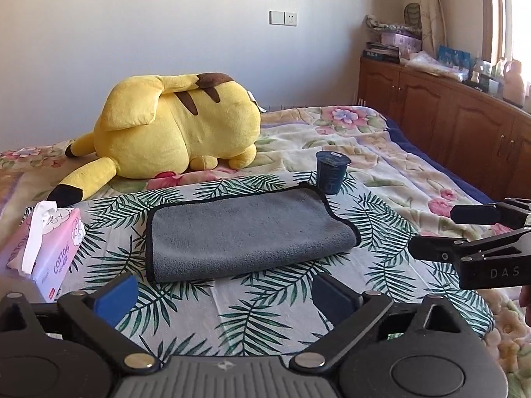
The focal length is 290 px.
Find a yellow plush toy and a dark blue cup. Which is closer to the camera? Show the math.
Yellow plush toy: pixel (181, 127), depth ≈ 58.6 cm
Dark blue cup: pixel (331, 172), depth ≈ 48.4 cm
Depths: 48.4 < 58.6
Closer: dark blue cup
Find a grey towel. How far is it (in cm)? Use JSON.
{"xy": [247, 233], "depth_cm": 39.7}
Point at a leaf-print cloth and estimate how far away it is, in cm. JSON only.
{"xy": [255, 313], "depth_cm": 29.8}
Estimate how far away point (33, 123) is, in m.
1.335
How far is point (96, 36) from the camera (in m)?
1.191
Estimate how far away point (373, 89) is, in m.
1.533
